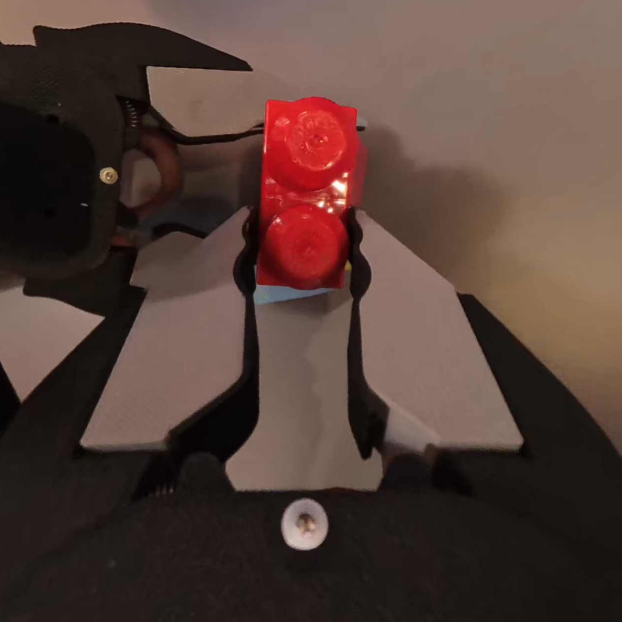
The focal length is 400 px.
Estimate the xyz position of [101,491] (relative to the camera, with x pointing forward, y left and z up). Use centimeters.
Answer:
(6.1, 3.0, -2.5)

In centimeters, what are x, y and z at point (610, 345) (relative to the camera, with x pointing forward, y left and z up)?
(20.2, -14.6, -1.4)

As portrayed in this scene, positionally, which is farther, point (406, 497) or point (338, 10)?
point (338, 10)

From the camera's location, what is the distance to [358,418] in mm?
82

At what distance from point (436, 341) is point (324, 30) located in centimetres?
20.4

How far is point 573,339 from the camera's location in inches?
8.06

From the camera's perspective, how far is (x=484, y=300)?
0.688 ft

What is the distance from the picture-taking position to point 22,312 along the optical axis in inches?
10.31

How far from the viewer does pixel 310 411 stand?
235 mm

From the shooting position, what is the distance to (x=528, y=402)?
0.241 ft

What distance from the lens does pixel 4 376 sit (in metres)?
0.43

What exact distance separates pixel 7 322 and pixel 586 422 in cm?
31.4

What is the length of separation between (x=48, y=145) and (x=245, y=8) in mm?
159

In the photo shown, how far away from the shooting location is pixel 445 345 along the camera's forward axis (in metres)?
0.08

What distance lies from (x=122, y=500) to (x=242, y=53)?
235 millimetres

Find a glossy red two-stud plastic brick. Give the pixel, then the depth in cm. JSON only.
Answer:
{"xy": [309, 186], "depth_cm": 11.9}
